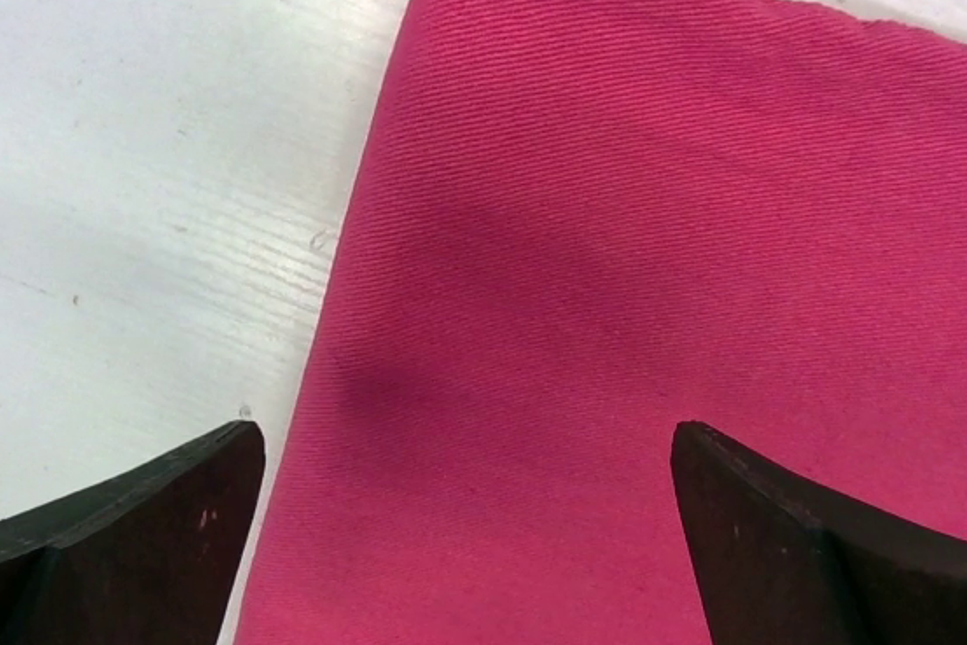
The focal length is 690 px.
From the lens, the cloth at (663, 194) is about 7.0 inches away.
Relative to the gripper, the cloth at (663, 194) is on the right.
